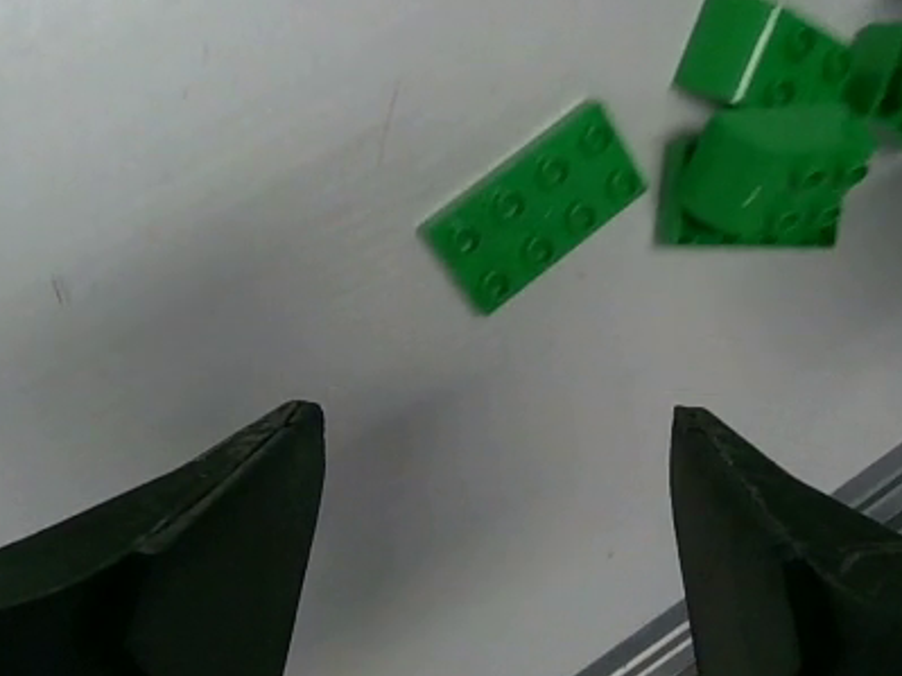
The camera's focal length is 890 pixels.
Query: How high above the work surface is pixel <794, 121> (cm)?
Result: 3.5 centimetres
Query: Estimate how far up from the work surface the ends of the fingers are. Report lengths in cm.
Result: 11.1 centimetres
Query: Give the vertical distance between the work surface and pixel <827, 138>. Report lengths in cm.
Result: 4.2 centimetres
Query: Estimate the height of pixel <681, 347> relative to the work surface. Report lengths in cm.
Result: 0.0 centimetres
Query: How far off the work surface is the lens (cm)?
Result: 24.1 centimetres
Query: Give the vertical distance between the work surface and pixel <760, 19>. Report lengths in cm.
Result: 1.7 centimetres
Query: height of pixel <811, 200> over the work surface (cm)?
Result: 3.5 centimetres
